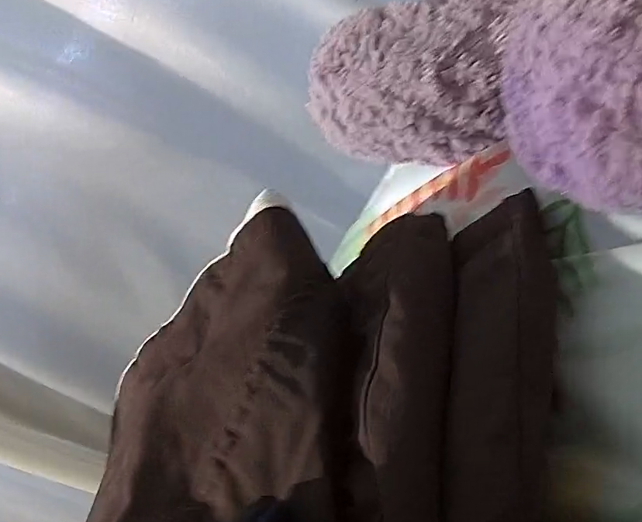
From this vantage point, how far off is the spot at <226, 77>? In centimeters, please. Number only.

45

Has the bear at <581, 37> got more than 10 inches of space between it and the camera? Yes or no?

no

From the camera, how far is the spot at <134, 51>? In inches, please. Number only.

17

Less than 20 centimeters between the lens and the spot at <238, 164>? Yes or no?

no

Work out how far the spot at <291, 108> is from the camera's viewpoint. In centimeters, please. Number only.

47

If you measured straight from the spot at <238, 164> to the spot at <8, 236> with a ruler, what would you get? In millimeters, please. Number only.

240

